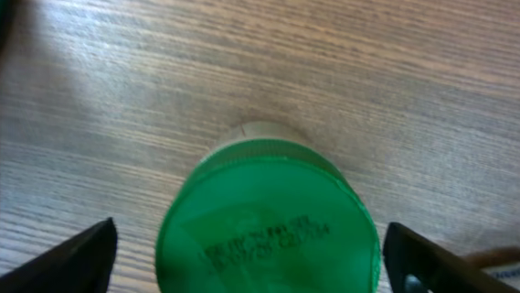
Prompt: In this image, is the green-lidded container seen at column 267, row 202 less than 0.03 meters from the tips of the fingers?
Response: Yes.

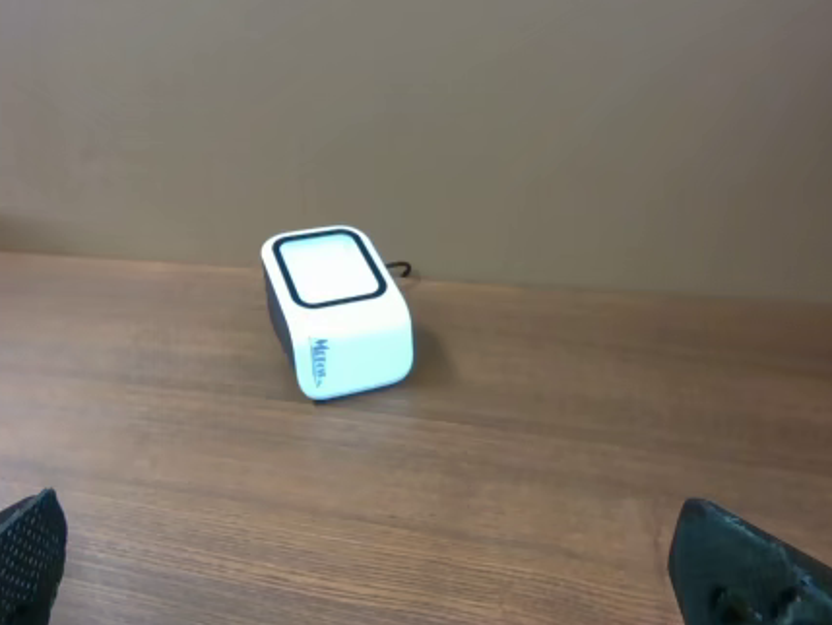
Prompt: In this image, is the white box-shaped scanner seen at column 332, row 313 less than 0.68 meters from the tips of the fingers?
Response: Yes.

